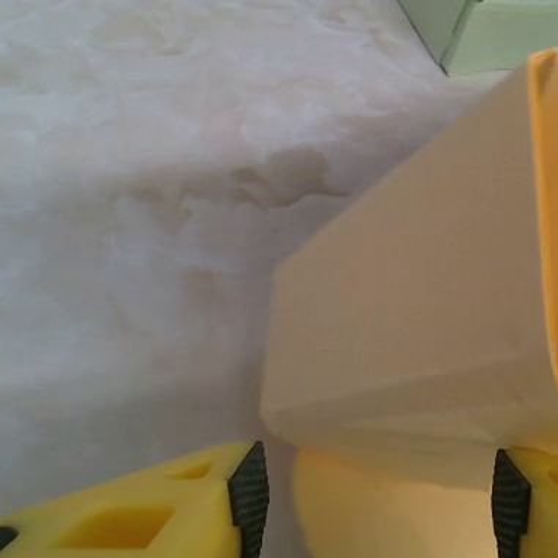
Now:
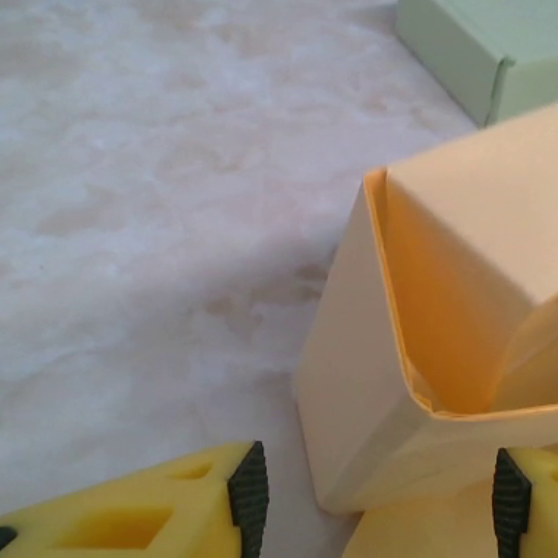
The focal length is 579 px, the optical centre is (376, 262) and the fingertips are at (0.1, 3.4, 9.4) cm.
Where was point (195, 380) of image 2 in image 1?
[115, 264]
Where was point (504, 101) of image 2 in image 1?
[464, 39]
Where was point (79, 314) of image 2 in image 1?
out of view
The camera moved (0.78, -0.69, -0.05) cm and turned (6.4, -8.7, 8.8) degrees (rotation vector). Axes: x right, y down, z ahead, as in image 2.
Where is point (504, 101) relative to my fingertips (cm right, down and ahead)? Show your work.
Match in image 1: (464, 39)
Lens distortion: small, but the point shifts too little to triangulate reliably
Depth ≈ 27.9 cm
Right of the camera = (x - centre x) · depth / focal length = (504 - 376) · 27.9 / 579 = 6.2 cm
Down from the camera = (y - centre y) · depth / focal length = (101 - 262) · 27.9 / 579 = -7.8 cm
From the fingertips = (right, down, depth) - fingertips = (6.2, -7.8, 27.9) - (0.1, 3.4, 9.4) = (6.1, -11.2, 18.5) cm
Between the fingers? no
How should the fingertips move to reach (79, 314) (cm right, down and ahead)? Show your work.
Match in image 1: out of view, so can't triangulate
Depth ≈ 20.2 cm
Right of the camera = (x - centre x) · depth / focal length = (79 - 376) · 20.2 / 579 = -10.4 cm
Down from the camera = (y - centre y) · depth / focal length = (314 - 262) · 20.2 / 579 = 1.8 cm
From the fingertips = (right, down, depth) - fingertips = (-10.4, 1.8, 20.2) - (0.1, 3.4, 9.4) = (-10.5, -1.6, 10.8) cm
Between the fingers? no
